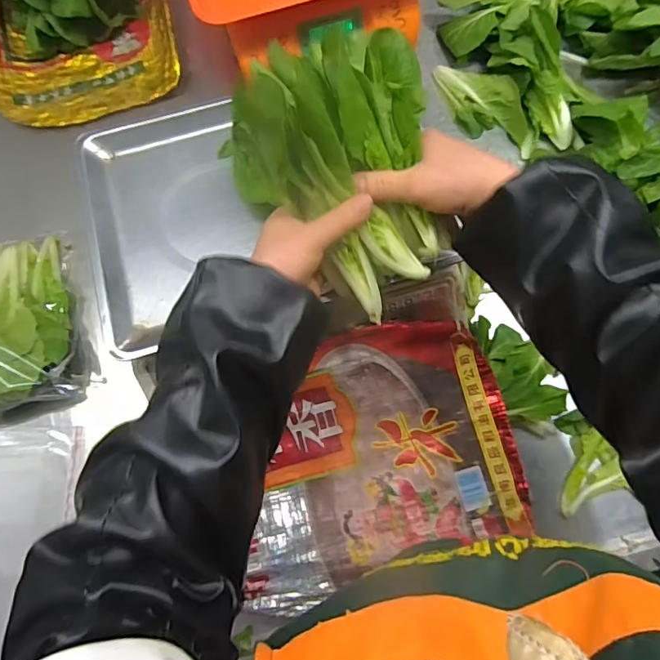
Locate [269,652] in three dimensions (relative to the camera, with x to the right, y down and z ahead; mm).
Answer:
(-30, 163, 258)

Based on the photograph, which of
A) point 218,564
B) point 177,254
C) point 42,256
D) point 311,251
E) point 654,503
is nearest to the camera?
point 654,503

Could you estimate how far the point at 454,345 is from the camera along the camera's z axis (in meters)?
0.485

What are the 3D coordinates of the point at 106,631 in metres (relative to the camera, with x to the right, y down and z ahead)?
(-0.110, 0.148, 0.253)

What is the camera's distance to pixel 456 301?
481 mm

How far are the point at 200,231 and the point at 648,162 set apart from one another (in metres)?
0.469

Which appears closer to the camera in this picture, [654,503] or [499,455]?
[654,503]

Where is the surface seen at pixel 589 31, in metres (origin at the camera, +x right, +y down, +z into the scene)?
(0.337, -0.388, 0.589)

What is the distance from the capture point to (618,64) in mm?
567

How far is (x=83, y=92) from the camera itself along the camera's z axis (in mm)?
627

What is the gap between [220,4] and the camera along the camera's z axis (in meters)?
0.516

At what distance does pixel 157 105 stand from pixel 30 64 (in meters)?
0.187

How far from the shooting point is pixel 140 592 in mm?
261

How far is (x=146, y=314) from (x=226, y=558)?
23.1 cm

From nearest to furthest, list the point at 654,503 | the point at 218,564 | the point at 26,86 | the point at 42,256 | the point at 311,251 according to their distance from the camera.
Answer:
the point at 654,503 → the point at 218,564 → the point at 311,251 → the point at 42,256 → the point at 26,86

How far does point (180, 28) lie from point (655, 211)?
645mm

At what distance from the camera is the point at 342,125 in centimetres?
33.8

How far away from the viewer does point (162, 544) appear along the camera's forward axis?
282mm

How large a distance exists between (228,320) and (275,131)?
5.59 inches

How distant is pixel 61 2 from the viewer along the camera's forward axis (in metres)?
0.578

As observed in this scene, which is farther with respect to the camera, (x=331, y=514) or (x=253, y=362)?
(x=331, y=514)

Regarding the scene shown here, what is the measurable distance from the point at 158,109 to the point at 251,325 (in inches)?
16.43

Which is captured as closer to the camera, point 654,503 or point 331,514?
point 654,503
